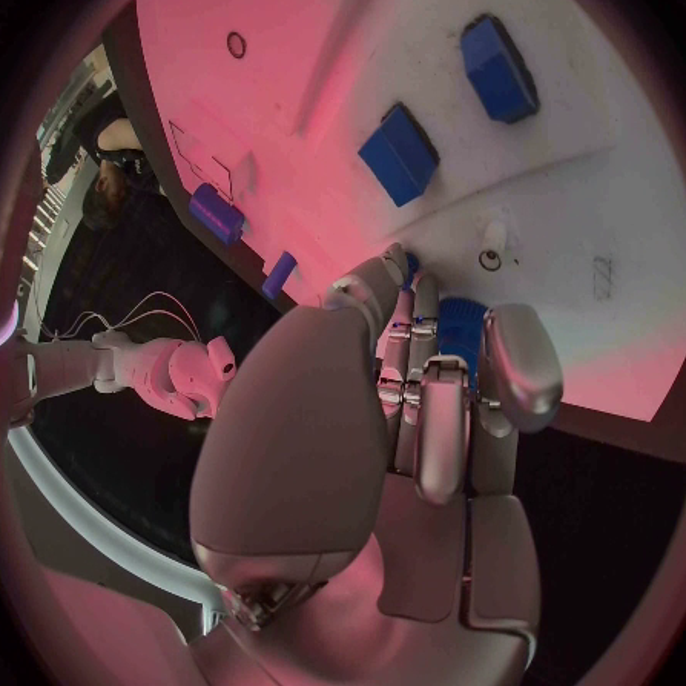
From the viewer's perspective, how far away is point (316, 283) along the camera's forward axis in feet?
0.718

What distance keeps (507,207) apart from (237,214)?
0.231 meters

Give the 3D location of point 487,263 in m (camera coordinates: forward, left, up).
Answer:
(0.068, -0.056, 0.026)

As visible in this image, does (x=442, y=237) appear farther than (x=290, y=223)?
No

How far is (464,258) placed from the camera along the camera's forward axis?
0.302 feet

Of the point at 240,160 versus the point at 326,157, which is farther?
the point at 240,160

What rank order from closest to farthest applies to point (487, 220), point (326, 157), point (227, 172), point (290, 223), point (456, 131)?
1. point (456, 131)
2. point (487, 220)
3. point (326, 157)
4. point (227, 172)
5. point (290, 223)

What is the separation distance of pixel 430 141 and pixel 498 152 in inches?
0.91

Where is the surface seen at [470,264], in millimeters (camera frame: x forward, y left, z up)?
(92, -64, 32)

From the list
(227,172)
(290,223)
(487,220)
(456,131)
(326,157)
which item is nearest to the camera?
(456,131)

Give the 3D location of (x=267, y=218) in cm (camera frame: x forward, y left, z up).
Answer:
(17.8, 7.1, 9.3)

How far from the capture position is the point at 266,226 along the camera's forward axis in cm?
19.0

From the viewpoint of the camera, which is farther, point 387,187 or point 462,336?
point 462,336

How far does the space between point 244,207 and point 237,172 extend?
0.072 metres

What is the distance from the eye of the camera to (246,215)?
0.648ft

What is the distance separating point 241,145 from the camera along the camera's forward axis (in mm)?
110

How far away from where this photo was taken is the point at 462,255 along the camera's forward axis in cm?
9.1

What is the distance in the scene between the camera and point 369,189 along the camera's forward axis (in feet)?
0.300

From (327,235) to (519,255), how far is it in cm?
12.3

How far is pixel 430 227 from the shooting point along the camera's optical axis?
0.301 feet

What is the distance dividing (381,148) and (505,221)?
5.4cm

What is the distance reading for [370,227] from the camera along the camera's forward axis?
0.372 ft

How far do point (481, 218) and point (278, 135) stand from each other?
0.109 meters
